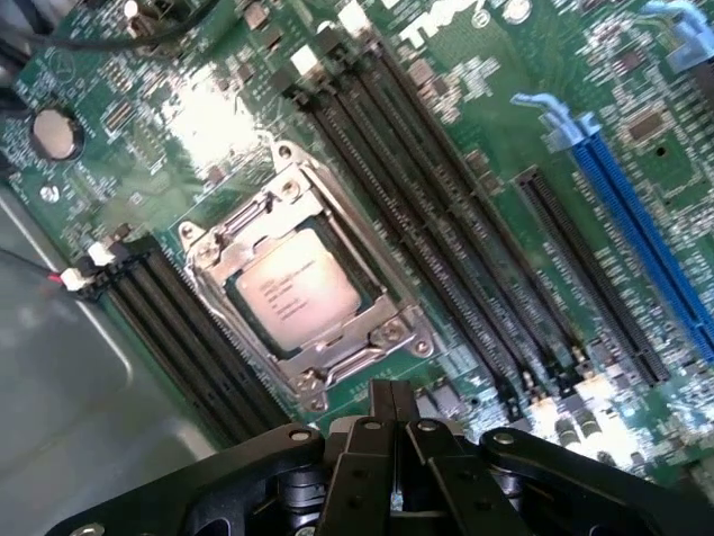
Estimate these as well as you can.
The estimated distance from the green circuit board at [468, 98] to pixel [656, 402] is fourteen centimetres.
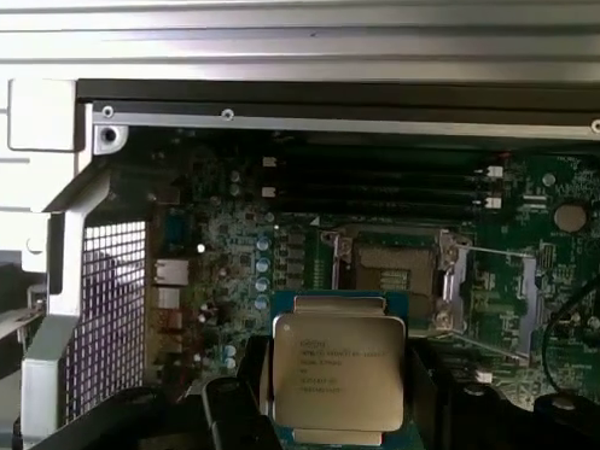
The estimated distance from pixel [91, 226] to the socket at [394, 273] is twenty centimetres.
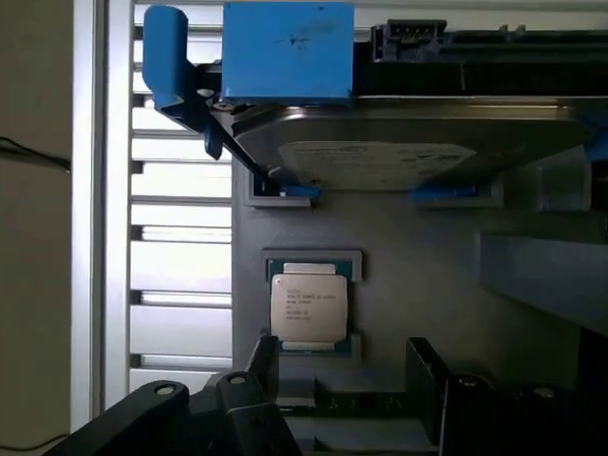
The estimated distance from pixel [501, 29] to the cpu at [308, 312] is sixteen centimetres.
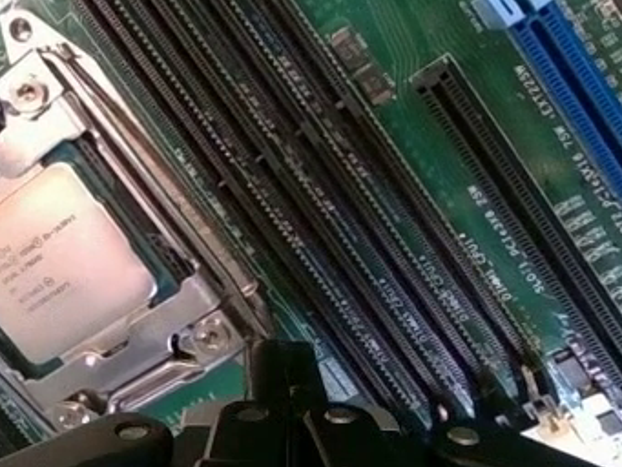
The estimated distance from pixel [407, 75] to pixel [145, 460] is nine centimetres.
